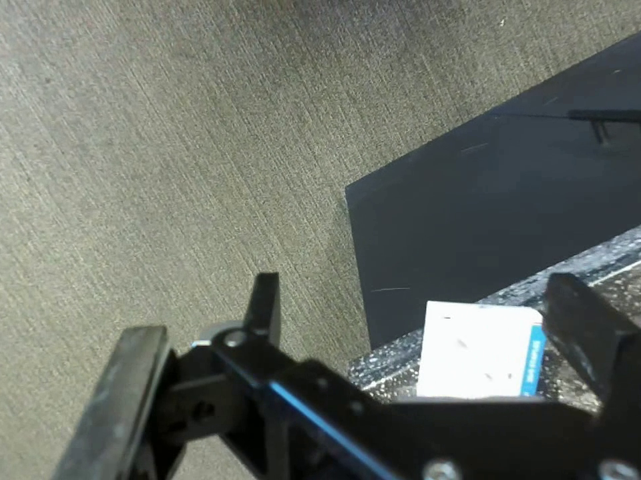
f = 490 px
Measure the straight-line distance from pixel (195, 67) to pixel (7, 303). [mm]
I'd say 727 millimetres.

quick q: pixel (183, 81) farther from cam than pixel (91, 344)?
No.

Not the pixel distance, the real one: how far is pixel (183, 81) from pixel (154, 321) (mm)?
I get 559 millimetres.

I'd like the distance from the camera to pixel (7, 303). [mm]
That's 1185 millimetres.

